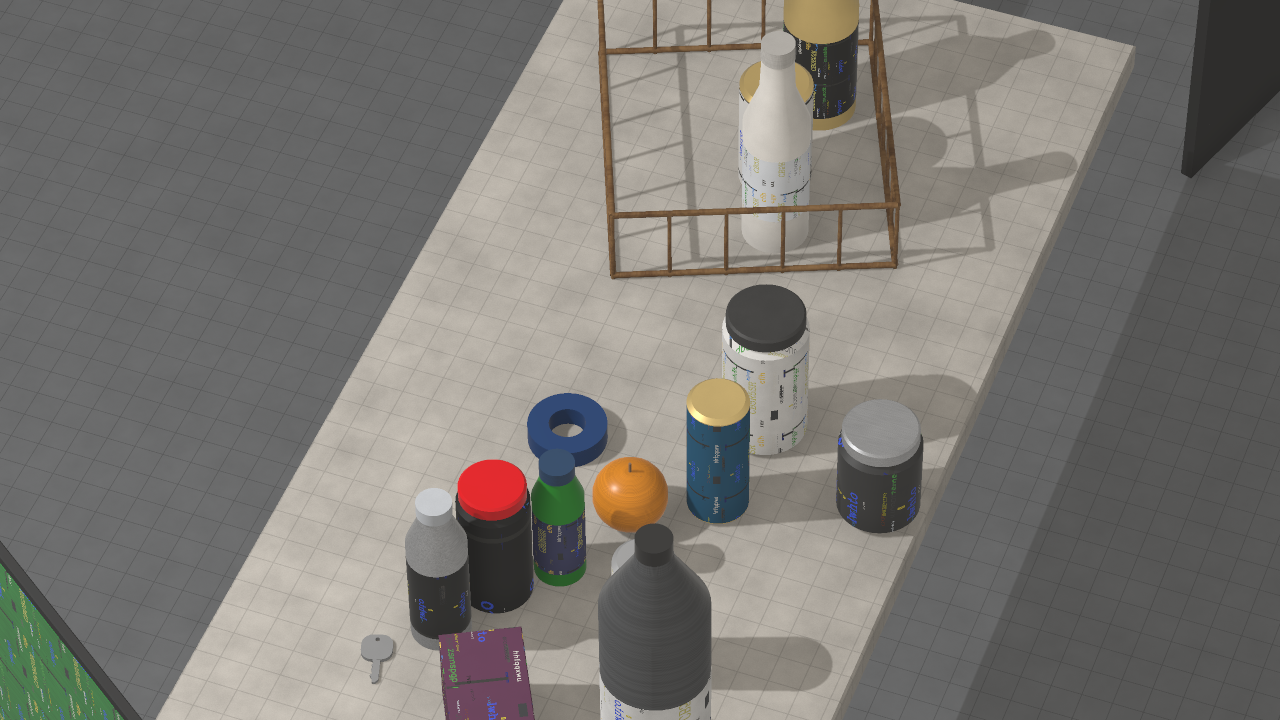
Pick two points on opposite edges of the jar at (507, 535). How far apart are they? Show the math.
True size ≈ 5.4 cm
Edge pixels: (467, 537), (531, 534)
Size in pixels = sqrt((531 - 467)^2 + (537 - 534)^2) = 64 px
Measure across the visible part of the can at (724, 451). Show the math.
True size ≈ 5.3 cm
Edge pixels: (686, 451), (749, 451)
Size in pixels = 749 - 686 = 63 px
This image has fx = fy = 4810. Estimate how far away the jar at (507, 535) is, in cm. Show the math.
Distance = focal length * true size / size in pixels = 4810 * 5.4 / 64 = 405.8 cm
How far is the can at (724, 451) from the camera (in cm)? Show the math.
Distance = focal length * true size / size in pixels = 4810 * 5.3 / 63 = 404.7 cm
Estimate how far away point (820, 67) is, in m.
4.328
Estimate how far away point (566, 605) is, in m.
4.015
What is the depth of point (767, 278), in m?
4.265
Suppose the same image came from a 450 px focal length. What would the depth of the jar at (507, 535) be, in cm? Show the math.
Distance = focal length * true size / size in pixels = 450 * 5.4 / 64 = 38.0 cm
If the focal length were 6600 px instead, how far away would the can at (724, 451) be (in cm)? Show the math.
Distance = focal length * true size / size in pixels = 6600 * 5.3 / 63 = 555.2 cm
